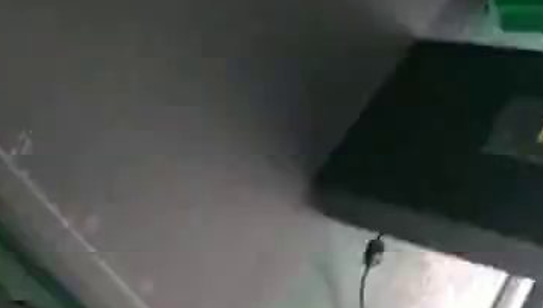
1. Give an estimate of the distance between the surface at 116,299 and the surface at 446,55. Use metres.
0.265 m
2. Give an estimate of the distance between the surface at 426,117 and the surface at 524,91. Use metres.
0.060 m
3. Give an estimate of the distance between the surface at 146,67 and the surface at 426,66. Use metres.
0.221 m
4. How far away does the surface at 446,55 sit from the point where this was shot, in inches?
17.2 in
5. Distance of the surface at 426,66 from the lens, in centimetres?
43.9 cm
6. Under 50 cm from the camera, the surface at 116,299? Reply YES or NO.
YES
